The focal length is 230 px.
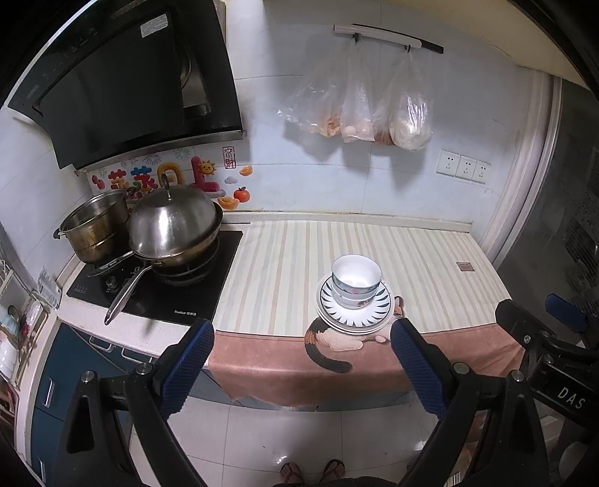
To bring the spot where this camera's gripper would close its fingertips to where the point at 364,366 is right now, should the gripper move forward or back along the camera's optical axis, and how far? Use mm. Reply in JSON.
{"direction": "forward", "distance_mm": 326}

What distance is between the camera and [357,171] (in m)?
0.72

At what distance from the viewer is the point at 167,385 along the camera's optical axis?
0.07 m

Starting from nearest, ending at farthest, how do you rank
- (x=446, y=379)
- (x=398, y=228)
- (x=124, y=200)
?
(x=446, y=379), (x=124, y=200), (x=398, y=228)

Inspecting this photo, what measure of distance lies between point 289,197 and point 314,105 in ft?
1.18

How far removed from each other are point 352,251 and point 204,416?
3.652ft

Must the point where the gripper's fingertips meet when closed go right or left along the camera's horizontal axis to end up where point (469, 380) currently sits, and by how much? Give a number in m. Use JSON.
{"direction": "right", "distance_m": 0.063}

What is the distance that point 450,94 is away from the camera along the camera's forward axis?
19.21 inches

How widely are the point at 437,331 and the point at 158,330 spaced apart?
74.2cm

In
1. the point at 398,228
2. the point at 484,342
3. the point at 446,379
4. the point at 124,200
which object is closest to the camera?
the point at 446,379

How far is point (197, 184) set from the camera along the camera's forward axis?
30.36 inches

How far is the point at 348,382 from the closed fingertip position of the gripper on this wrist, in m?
0.44

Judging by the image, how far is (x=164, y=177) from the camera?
511mm

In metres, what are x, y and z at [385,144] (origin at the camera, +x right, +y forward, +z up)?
(0.254, 0.605, 0.334)

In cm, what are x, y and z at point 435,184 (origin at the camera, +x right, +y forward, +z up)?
(50.8, 72.7, 26.6)

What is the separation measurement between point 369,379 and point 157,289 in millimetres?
637

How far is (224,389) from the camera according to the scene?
1.715 feet

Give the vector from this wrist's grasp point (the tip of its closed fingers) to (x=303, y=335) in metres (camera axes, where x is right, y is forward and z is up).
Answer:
(0.006, 0.391, -0.155)

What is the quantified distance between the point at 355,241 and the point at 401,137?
38.8cm

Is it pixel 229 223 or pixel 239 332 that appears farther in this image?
pixel 229 223

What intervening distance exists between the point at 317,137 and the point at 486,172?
692 millimetres

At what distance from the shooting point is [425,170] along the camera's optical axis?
69.6cm

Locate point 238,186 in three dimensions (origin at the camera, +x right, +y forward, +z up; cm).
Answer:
(-22.5, 77.8, 24.6)

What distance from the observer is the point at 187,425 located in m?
0.86

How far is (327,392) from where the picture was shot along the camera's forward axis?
49.3cm

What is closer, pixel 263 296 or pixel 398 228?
pixel 263 296

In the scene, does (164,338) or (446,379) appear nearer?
(446,379)
